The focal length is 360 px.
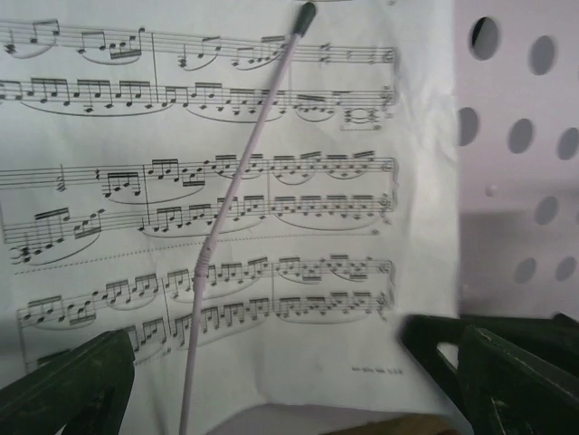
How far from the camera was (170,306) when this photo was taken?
141 millimetres

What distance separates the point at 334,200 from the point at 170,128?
0.244ft

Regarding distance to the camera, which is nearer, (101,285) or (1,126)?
(1,126)

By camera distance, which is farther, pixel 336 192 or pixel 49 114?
pixel 336 192

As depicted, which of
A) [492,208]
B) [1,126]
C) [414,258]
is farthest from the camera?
[492,208]

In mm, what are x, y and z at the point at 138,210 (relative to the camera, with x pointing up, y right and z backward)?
(4, -57, -130)

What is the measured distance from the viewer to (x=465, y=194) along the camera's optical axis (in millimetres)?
197

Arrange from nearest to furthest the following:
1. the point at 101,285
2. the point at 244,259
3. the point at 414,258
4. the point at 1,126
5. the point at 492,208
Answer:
the point at 1,126
the point at 101,285
the point at 244,259
the point at 414,258
the point at 492,208

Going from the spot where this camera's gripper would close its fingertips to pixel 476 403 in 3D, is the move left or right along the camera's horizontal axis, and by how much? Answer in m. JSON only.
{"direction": "right", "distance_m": 0.043}

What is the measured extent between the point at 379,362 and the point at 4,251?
0.163 m

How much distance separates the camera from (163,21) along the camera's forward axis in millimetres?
121

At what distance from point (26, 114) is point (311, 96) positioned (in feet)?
0.332

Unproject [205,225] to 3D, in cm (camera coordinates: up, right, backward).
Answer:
(-0.2, -3.5, -14.2)

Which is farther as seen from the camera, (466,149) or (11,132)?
(466,149)

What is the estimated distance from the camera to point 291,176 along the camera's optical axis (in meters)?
0.152

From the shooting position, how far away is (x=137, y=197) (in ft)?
0.425

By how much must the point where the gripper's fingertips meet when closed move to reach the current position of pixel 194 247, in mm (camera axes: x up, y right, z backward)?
(24, -40, -47)

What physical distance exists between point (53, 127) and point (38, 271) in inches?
1.93

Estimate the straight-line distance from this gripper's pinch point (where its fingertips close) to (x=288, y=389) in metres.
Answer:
0.084

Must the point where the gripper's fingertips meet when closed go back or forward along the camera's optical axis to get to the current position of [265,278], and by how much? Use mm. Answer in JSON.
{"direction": "forward", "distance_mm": 60}

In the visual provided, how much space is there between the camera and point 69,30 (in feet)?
0.366

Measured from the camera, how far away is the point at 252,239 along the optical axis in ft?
0.493

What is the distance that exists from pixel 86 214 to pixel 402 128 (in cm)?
13.9

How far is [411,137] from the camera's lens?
17.1 centimetres

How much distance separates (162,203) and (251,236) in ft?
0.125

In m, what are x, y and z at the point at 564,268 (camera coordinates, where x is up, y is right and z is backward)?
(-0.034, 0.192, -0.247)

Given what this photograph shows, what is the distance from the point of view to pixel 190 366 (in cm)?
14.6
